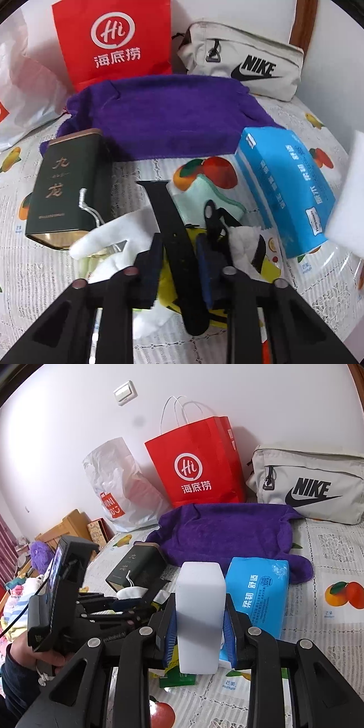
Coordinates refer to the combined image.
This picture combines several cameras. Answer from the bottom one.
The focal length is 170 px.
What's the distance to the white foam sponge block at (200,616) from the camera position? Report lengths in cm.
9.6 centimetres
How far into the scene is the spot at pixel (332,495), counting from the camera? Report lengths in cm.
26.1 centimetres
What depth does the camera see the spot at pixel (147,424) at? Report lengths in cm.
50.8 centimetres
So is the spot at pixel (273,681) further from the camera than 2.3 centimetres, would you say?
Yes
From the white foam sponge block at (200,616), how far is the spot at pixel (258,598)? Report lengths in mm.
119 millimetres
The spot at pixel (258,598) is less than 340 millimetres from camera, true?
Yes
